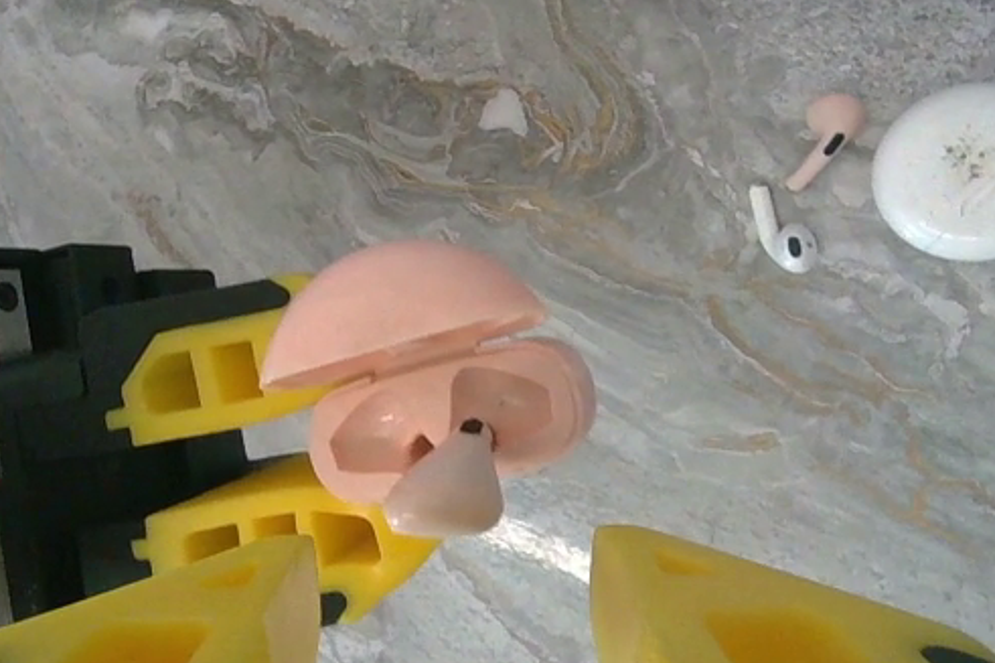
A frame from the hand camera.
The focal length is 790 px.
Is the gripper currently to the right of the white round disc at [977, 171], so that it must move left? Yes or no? no
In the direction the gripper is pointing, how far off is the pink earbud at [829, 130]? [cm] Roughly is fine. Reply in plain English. The gripper's remaining advance to be level with the pink earbud at [829, 130] is 16 cm.
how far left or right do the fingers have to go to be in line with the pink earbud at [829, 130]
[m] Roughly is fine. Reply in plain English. Compared with the fingertips, the pink earbud at [829, 130] sits off to the side by 0.12 m right.
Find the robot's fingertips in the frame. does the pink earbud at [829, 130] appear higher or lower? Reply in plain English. The pink earbud at [829, 130] is higher in the frame.
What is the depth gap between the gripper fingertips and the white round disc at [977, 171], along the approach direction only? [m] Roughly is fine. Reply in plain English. The axial distance from the jaws to the white round disc at [977, 171] is 0.13 m.
